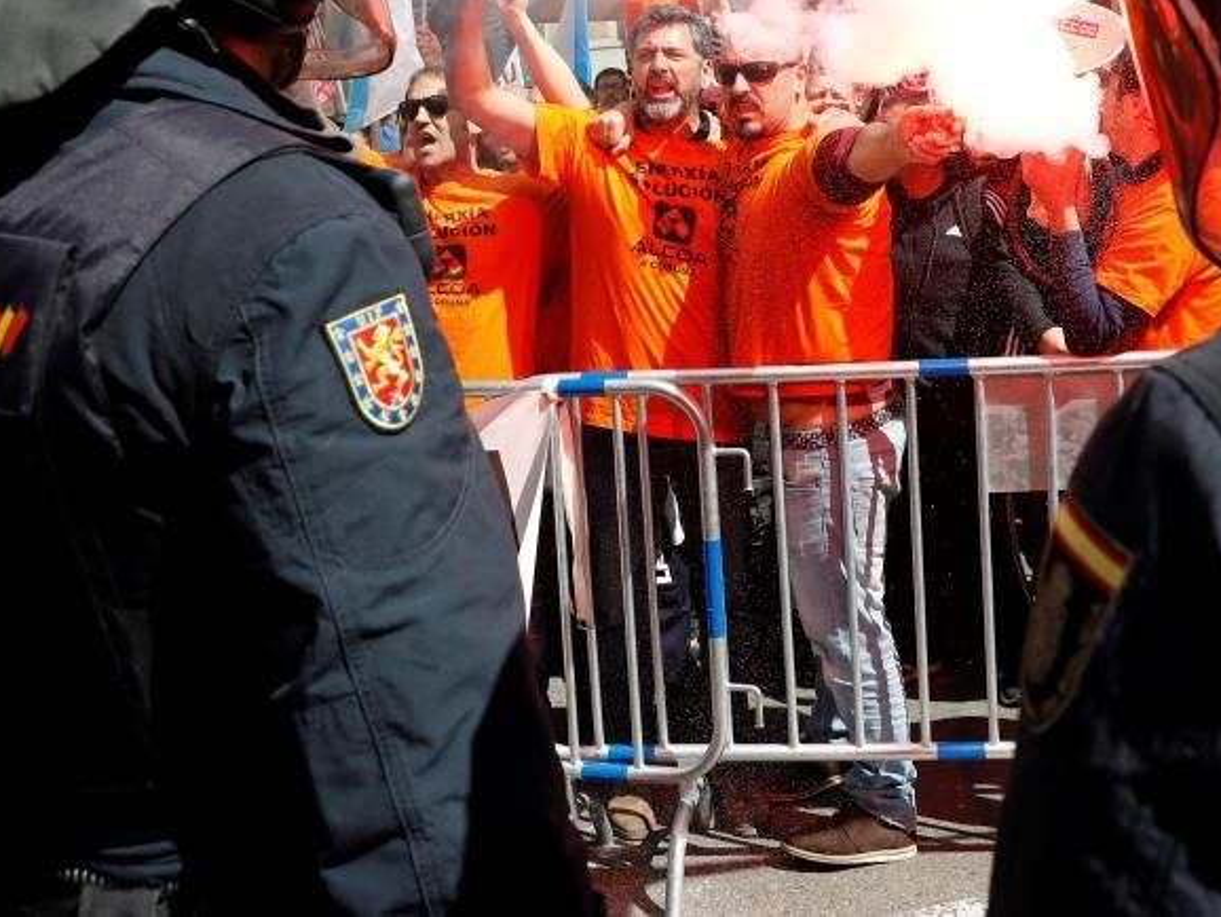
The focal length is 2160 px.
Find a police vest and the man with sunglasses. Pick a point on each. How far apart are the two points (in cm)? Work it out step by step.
Police vest: pixel (17, 480), depth ≈ 192.3 cm
Man with sunglasses: pixel (831, 453), depth ≈ 400.4 cm
Offset in the image plane ≈ 82.0 cm
Depth offset = 400.4 - 192.3 = 208.1 cm
Distance = sqrt(offset in the image plane^2 + depth offset^2) = sqrt(82.0^2 + 208.1^2) = 223.7 cm
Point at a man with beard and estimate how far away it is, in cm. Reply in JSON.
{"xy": [624, 305], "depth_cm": 433.1}
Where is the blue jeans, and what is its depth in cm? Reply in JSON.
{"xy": [827, 594], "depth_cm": 398.3}
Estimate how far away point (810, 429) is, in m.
4.010
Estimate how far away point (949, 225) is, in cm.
448.1
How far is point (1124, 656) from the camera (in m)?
1.446
